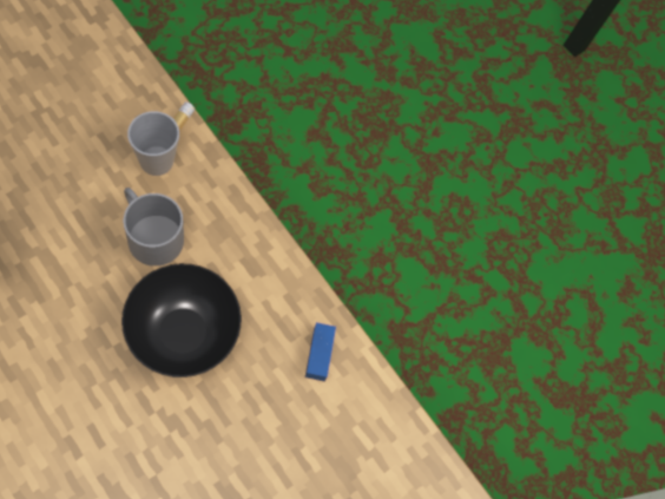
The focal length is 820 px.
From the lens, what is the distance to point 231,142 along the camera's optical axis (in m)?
2.41

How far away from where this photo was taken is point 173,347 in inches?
47.44

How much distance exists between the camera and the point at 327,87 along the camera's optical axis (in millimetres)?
2534

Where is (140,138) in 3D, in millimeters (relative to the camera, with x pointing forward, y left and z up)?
(1290, 306, 177)

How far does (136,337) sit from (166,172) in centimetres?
29.1

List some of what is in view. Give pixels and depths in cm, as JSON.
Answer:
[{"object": "block", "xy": [320, 352], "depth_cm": 120.8}, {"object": "mug", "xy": [153, 228], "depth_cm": 127.3}, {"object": "cup", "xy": [155, 139], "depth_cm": 131.4}]

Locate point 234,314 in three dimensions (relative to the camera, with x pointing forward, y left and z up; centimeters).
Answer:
(119.8, 14.5, -9.5)

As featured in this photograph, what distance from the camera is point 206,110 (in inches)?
96.22

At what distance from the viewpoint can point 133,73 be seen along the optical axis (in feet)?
4.53

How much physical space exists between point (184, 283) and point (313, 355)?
221 millimetres

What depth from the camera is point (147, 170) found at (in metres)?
1.29

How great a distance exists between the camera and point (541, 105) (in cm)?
261.8

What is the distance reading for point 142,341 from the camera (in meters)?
1.18

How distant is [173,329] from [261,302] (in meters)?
0.14

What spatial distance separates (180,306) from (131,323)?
0.09m
